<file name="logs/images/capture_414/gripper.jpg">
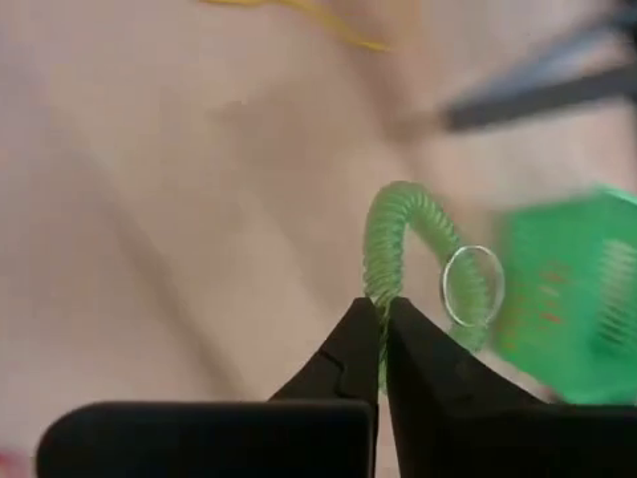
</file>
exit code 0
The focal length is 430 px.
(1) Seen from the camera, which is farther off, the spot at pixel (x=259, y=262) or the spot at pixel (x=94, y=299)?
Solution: spot at pixel (x=259, y=262)
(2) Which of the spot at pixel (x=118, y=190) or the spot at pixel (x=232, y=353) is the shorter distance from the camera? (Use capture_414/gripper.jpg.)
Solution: spot at pixel (x=118, y=190)
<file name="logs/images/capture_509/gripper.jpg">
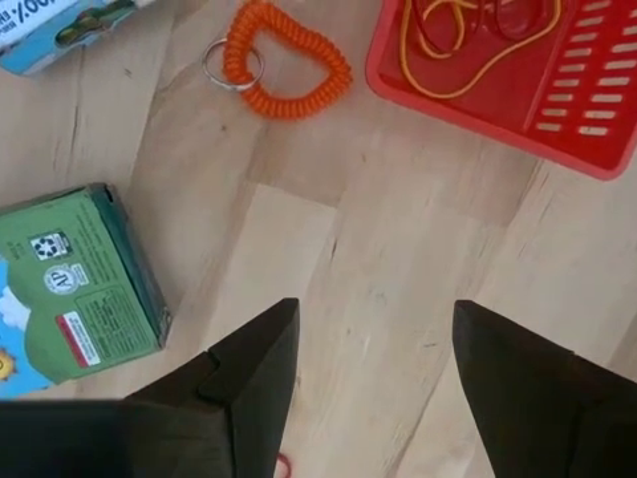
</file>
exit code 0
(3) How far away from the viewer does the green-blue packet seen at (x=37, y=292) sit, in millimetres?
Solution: 175
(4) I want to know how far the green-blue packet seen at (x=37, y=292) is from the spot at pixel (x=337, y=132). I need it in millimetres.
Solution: 141
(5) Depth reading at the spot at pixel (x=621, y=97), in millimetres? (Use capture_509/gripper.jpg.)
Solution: 169
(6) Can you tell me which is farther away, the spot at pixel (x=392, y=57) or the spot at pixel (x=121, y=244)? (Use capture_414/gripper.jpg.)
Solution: spot at pixel (x=392, y=57)
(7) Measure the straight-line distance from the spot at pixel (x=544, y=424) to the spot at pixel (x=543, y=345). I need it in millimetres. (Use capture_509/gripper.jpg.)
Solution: 16
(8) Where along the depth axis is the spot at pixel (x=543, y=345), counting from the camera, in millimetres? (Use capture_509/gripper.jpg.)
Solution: 76
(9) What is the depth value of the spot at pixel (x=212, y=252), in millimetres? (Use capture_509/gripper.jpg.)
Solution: 208
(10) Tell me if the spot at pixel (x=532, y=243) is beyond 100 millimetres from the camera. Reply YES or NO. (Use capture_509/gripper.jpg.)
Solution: YES.
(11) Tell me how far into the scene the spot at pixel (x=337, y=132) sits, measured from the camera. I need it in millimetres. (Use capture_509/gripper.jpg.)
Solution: 202
